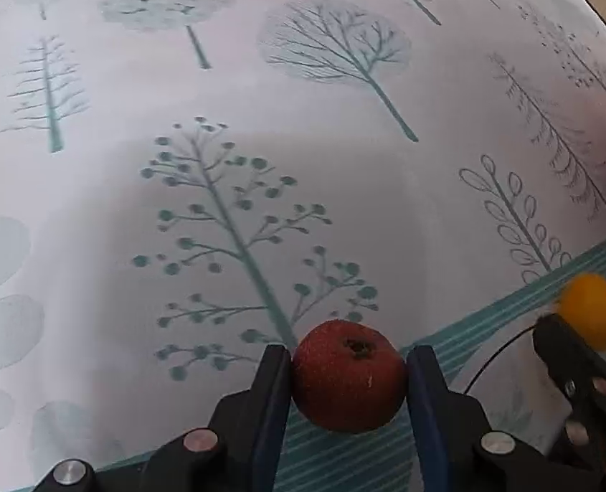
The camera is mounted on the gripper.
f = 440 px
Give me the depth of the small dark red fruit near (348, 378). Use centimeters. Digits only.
10.9
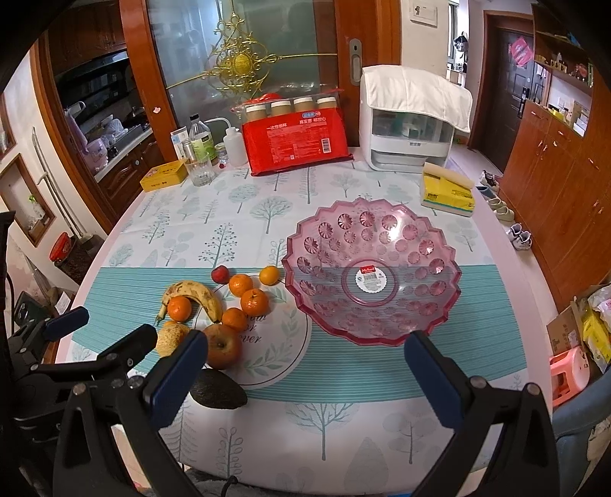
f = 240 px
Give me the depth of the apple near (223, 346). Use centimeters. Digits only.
28.8
